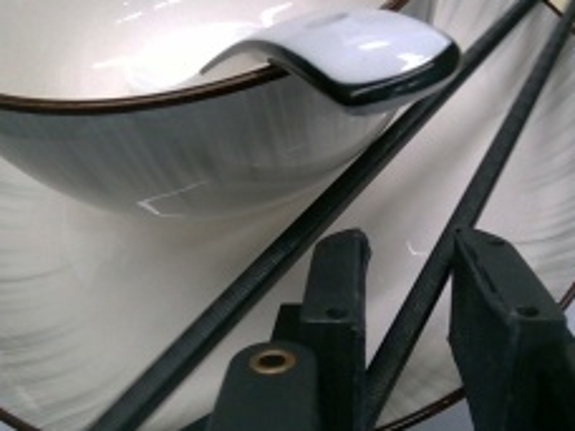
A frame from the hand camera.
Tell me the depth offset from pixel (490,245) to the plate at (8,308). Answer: approximately 5 centimeters
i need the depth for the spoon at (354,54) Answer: approximately 7 centimeters
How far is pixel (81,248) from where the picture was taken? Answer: approximately 16 centimeters
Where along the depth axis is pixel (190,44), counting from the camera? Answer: approximately 16 centimeters
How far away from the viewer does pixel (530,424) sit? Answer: approximately 7 centimeters
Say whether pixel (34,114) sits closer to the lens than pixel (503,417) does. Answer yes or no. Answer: no
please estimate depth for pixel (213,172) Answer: approximately 10 centimeters
